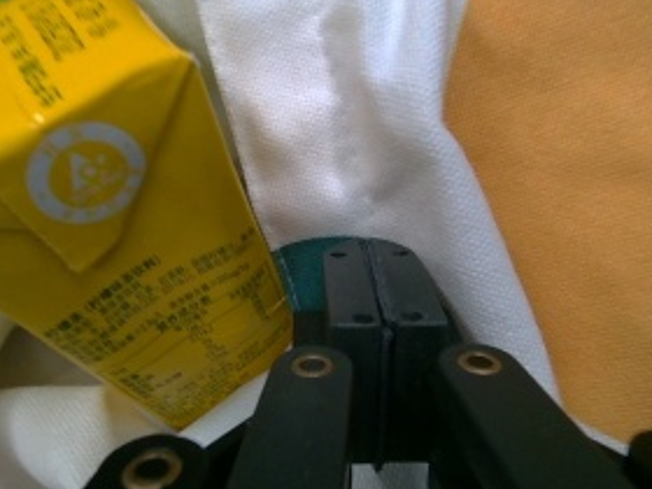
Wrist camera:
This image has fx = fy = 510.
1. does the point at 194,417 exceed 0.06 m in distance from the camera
Yes.
